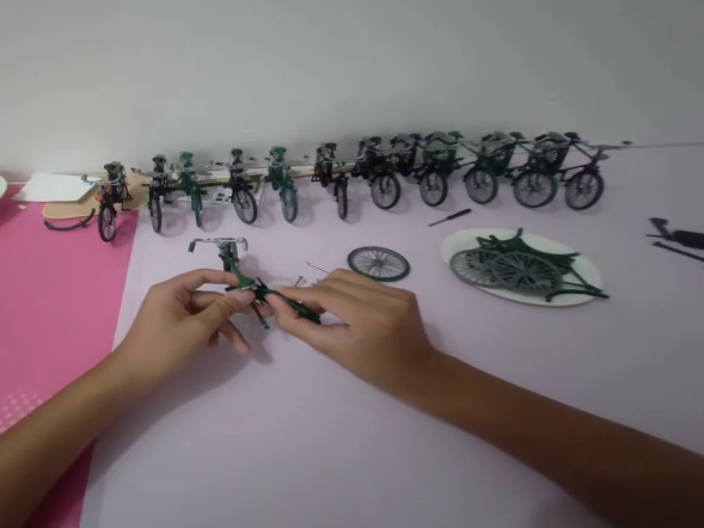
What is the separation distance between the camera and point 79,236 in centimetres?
43.5

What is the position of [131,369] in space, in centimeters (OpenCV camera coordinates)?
(-15.7, 10.7, 25.7)

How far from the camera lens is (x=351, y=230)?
1.787ft

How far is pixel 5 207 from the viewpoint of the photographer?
0.446 metres

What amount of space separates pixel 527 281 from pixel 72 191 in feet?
2.038

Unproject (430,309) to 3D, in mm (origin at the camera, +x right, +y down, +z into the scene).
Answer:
(70, 59, 454)

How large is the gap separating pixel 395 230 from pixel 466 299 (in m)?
0.148

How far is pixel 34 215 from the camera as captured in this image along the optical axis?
0.444 m

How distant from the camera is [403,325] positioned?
0.295 meters

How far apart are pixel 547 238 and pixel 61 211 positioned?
0.661 meters

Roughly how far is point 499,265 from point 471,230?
90mm

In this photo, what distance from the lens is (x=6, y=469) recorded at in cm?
20.0

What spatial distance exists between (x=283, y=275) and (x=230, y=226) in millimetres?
130

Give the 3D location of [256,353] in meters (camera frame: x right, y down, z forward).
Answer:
(-0.090, 0.115, 0.371)

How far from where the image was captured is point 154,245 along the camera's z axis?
45.0 cm

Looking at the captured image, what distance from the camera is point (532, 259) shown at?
0.518 meters

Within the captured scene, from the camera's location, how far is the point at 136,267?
0.420m
